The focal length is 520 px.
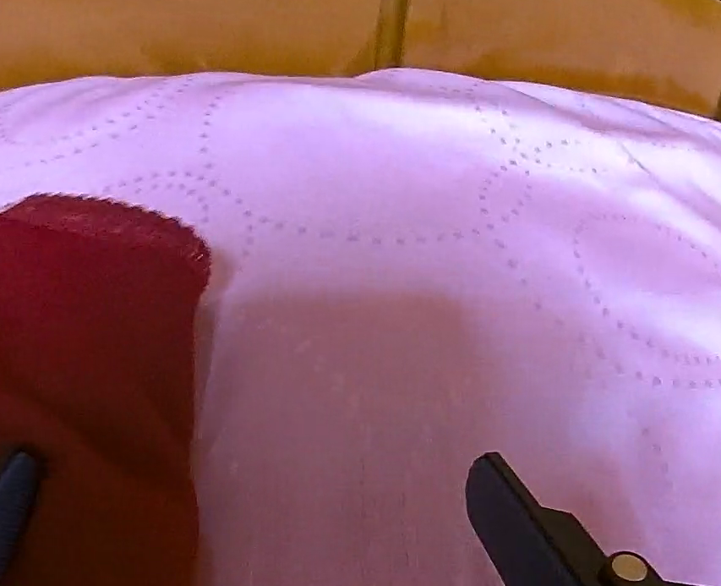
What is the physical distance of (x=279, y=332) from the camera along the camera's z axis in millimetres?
169

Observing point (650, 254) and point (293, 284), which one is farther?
point (650, 254)

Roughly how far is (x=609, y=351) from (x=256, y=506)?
0.140m

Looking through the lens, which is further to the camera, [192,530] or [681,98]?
[681,98]

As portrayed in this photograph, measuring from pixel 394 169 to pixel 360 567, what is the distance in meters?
0.180

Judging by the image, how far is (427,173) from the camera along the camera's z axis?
249 mm

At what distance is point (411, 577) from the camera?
12.2 cm

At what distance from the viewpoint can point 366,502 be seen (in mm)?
134

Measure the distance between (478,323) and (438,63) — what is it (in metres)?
0.276

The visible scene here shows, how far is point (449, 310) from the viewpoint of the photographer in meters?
0.186

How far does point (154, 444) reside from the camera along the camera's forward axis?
0.125 m

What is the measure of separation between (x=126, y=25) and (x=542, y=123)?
285mm

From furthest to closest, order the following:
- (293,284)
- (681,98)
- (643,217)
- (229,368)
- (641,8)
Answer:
(681,98) → (641,8) → (643,217) → (293,284) → (229,368)

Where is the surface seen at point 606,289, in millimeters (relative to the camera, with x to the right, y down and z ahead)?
(107, -2, 209)

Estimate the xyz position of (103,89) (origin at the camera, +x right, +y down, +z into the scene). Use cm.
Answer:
(-15.2, -12.9, 27.8)

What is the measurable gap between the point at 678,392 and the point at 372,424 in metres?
0.125

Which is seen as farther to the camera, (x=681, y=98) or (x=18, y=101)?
(x=681, y=98)

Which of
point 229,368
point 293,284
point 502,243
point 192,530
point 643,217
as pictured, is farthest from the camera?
point 643,217

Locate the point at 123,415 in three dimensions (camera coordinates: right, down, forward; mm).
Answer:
(-60, 32, 123)

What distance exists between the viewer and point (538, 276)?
207 millimetres

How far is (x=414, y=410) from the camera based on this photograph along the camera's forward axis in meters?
0.156

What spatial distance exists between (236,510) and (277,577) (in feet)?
0.070

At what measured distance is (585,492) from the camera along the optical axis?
5.72 inches
